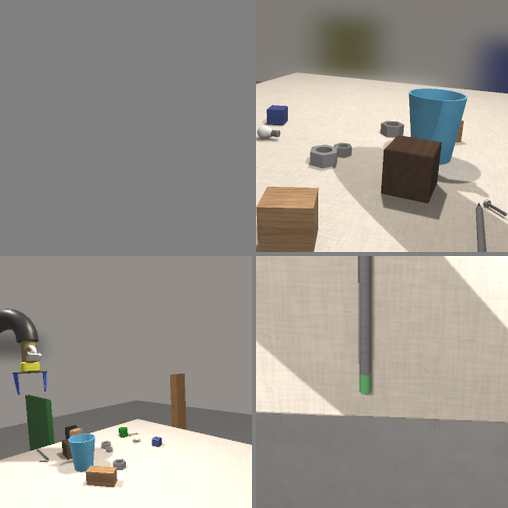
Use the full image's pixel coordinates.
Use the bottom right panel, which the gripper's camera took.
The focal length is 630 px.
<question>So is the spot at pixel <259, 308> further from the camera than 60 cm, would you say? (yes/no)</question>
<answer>no</answer>
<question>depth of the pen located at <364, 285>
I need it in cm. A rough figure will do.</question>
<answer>39 cm</answer>
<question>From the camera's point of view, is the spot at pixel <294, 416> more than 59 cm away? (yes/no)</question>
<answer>yes</answer>
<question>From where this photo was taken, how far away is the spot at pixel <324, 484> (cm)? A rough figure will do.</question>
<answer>151 cm</answer>
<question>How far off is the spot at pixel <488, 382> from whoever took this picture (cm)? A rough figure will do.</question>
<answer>42 cm</answer>
